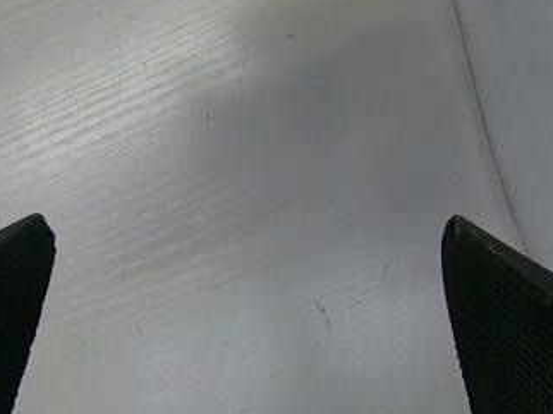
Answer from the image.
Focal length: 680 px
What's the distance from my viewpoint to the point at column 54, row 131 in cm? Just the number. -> 29.5
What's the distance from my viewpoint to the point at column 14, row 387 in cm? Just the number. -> 13.1
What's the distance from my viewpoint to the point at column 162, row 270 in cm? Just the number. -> 31.1
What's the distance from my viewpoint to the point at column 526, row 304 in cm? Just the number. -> 10.0
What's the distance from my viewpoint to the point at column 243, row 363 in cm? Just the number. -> 32.2
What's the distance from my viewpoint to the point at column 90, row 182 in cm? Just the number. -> 30.1
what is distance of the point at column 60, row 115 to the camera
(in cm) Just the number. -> 29.3
